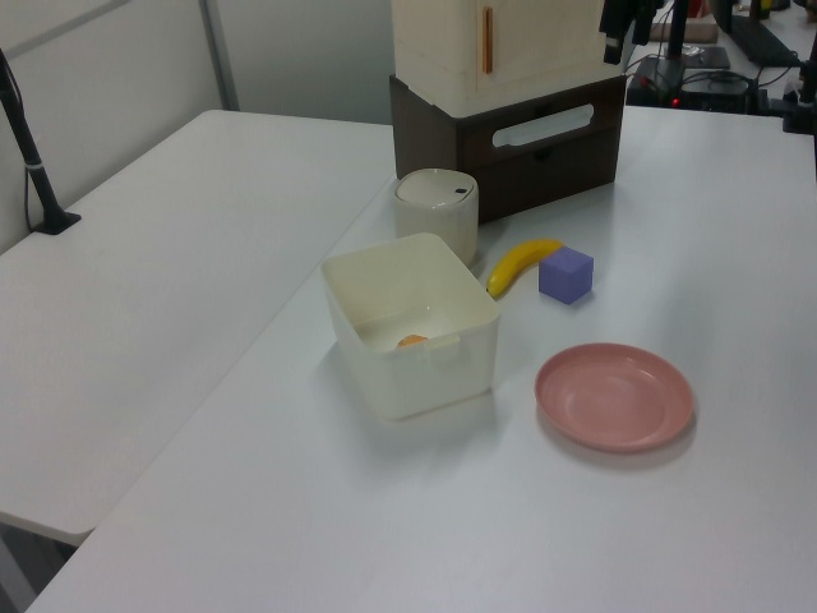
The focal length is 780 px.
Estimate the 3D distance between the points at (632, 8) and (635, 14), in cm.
1.3
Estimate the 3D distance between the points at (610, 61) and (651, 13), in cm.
10.3
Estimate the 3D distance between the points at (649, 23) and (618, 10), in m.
0.123
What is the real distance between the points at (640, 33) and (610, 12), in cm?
12.9
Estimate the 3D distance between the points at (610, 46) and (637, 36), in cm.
10.1
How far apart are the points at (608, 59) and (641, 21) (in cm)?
10.2
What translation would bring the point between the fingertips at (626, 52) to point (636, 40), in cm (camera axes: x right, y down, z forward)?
2.2, -2.7, 2.6
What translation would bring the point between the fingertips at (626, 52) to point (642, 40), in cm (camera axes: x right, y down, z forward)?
2.9, -2.5, 2.1
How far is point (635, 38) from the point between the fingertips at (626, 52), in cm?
4.4
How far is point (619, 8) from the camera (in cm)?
97.5
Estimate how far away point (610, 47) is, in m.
1.023
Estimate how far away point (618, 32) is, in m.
0.992
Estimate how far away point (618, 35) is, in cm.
99.7
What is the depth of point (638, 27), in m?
1.088
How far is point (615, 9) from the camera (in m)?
0.979
